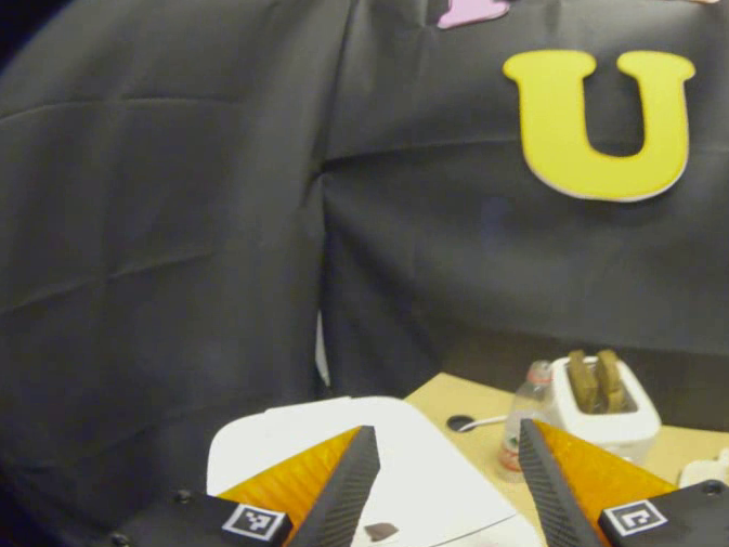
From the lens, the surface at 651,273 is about 13.9 inches away.
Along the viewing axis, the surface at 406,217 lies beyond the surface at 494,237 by 4.0 inches.
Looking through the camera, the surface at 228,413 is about 25.1 inches away.
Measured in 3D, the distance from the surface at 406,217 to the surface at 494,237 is 6.7 inches.
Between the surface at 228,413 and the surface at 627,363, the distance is 29.5 inches.
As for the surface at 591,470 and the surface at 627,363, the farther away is the surface at 627,363.
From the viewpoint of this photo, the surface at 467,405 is 23.4 inches away.
